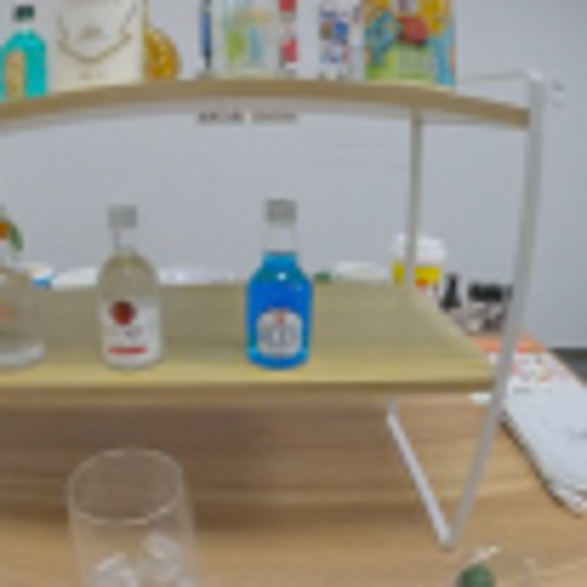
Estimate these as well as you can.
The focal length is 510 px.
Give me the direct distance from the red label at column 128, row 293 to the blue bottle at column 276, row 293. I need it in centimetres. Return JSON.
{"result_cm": 8.6}
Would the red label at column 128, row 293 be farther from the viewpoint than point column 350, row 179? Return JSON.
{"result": false}
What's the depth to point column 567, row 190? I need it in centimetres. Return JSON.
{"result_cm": 221.7}
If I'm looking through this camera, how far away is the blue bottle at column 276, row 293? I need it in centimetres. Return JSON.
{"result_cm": 28.8}
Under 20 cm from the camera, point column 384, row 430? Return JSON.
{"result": false}
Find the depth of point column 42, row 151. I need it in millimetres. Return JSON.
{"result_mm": 1893}
